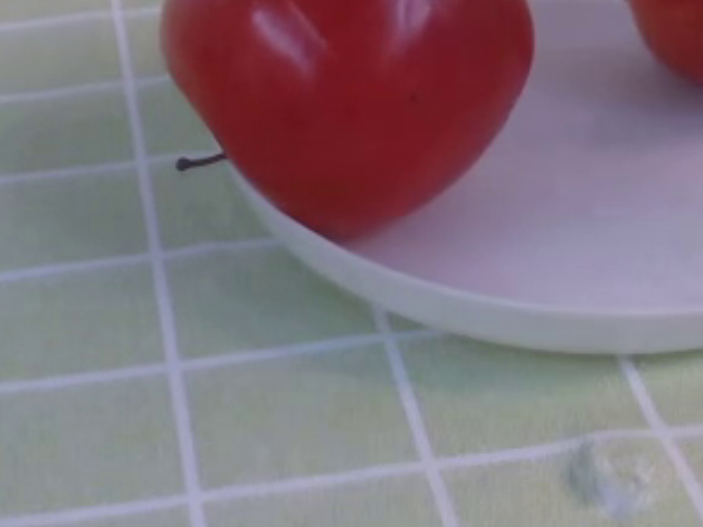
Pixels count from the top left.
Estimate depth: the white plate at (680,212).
0.354 metres

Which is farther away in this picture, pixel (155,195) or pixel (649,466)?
pixel (155,195)

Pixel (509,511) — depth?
0.283 metres

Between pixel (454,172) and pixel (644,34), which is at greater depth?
pixel (644,34)

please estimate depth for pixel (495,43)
0.311 metres

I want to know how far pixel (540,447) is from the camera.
0.297 metres

